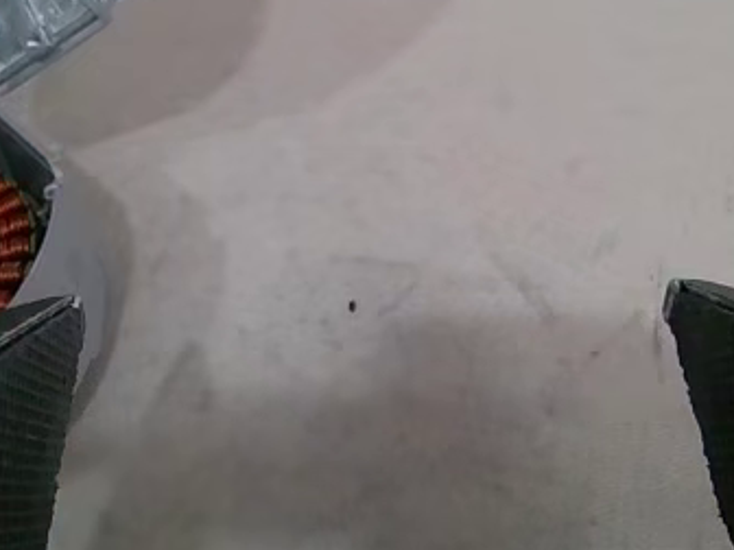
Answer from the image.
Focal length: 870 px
the surface at (512, 245) distance to camera: 162 mm
range delta the surface at (708, 57) minus the surface at (151, 474): 51 mm
the surface at (306, 53) rearward offset from the surface at (167, 276): 46 mm
